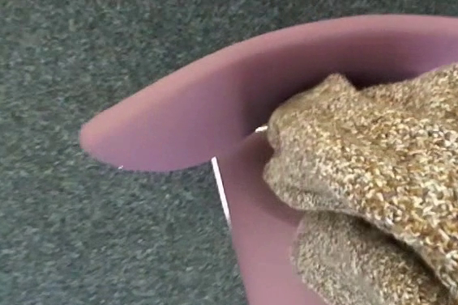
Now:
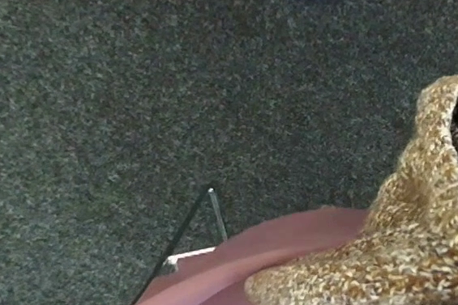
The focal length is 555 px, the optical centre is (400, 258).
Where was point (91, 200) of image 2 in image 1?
hidden
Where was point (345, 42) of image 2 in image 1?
out of view
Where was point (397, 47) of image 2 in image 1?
out of view
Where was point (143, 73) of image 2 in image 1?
out of view
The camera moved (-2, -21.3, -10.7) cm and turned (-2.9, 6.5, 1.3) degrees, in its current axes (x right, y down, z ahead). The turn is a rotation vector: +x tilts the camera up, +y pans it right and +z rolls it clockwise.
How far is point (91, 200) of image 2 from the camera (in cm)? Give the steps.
Same point in image 1: hidden, so can't triangulate
Depth: about 127.0 cm
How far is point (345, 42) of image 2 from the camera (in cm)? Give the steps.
Same point in image 1: out of view, so can't triangulate
Depth: about 121.4 cm
